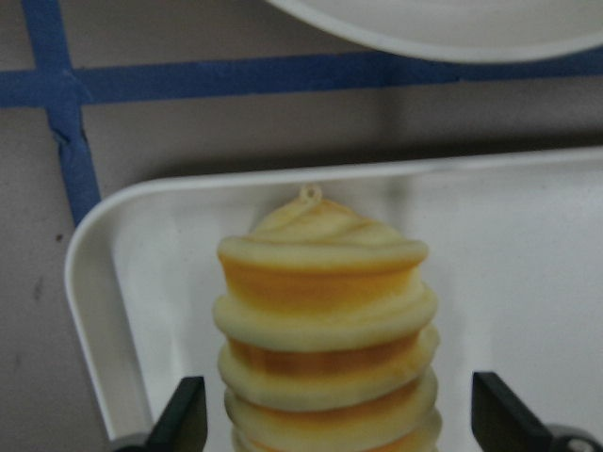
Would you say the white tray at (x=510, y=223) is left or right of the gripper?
right

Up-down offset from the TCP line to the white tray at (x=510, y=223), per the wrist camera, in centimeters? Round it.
6 up

